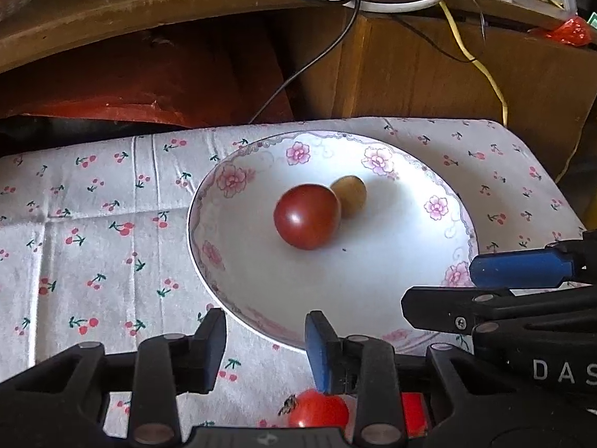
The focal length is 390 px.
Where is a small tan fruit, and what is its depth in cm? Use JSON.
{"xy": [350, 196], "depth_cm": 26.3}
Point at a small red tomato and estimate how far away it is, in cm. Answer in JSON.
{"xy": [319, 409], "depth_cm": 16.6}
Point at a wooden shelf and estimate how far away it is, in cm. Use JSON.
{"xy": [170, 5], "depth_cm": 21.7}
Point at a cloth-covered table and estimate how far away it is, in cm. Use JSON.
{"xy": [20, 263], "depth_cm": 23.5}
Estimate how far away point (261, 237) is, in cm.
25.5
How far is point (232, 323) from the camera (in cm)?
22.1
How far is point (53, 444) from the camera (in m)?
0.050
